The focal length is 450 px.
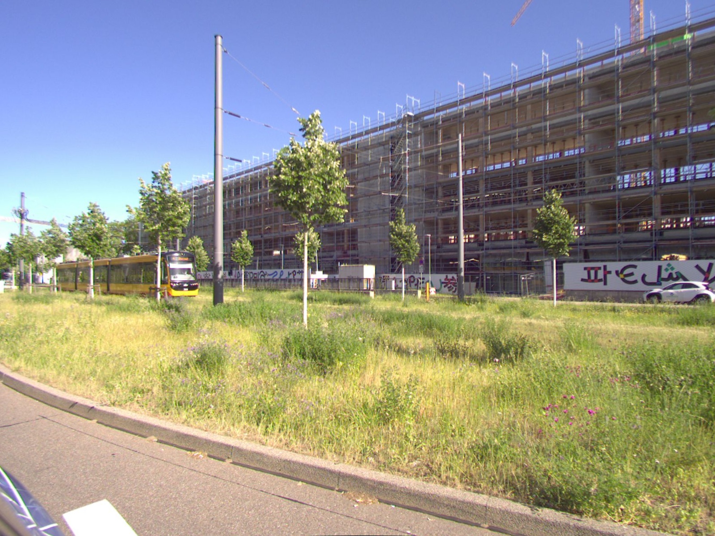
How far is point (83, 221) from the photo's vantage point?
26115 mm

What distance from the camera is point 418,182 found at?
53.8 m

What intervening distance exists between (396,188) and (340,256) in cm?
1201

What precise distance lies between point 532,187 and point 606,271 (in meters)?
12.7

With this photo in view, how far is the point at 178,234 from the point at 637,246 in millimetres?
34464

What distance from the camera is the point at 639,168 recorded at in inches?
1666

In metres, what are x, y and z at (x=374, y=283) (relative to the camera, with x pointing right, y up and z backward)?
(2.16, -1.87, -54.16)

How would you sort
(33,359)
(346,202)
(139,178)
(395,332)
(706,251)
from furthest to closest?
1. (706,251)
2. (139,178)
3. (346,202)
4. (395,332)
5. (33,359)

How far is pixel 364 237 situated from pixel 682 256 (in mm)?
36772

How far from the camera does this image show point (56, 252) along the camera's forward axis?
3335cm

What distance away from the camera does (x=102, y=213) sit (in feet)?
86.8

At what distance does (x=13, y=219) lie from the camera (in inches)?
1729

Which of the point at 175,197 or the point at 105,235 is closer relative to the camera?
the point at 175,197

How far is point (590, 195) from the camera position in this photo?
130 ft

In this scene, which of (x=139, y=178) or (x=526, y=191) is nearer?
(x=139, y=178)

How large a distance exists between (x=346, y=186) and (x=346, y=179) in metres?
0.18

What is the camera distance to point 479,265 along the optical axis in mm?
47588

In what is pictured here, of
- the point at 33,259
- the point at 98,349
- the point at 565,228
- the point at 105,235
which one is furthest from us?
the point at 33,259

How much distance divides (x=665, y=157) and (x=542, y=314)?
2922cm

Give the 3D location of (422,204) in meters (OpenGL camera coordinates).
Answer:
(7.68, 7.21, -51.74)

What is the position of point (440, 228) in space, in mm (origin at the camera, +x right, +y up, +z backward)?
(9503, 4320, -50792)

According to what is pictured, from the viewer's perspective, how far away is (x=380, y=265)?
58009 millimetres

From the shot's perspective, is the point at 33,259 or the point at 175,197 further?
the point at 33,259
